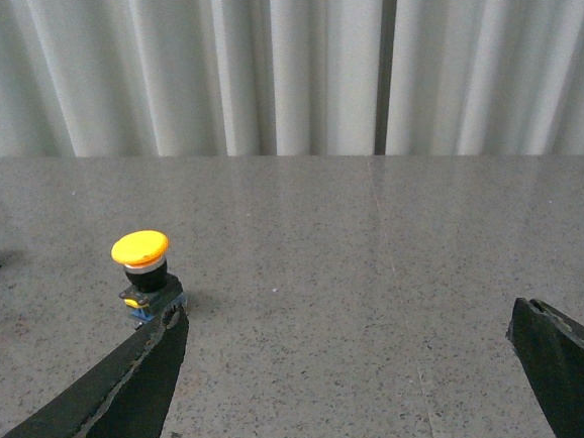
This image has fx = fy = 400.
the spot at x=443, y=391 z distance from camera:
26 cm
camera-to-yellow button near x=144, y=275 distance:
29 cm
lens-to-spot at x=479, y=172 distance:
58 cm
